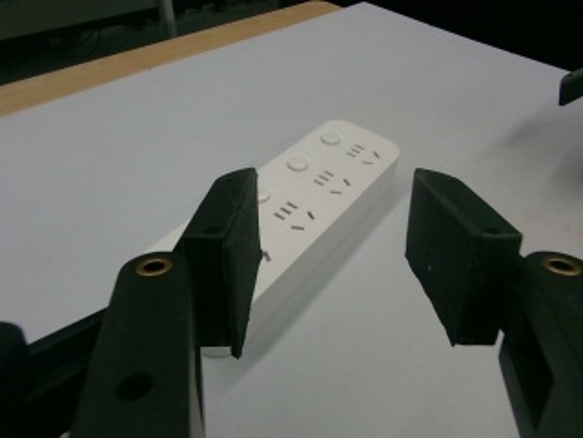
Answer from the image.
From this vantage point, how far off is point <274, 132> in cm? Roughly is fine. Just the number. 36
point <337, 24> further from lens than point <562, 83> yes
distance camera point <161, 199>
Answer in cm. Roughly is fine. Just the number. 29
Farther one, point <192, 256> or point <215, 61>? point <215, 61>
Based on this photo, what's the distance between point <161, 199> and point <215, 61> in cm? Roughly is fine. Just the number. 24
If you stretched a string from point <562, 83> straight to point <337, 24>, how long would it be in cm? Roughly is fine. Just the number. 35
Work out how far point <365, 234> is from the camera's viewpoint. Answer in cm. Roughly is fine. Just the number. 28
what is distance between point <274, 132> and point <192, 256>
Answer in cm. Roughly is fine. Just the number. 30
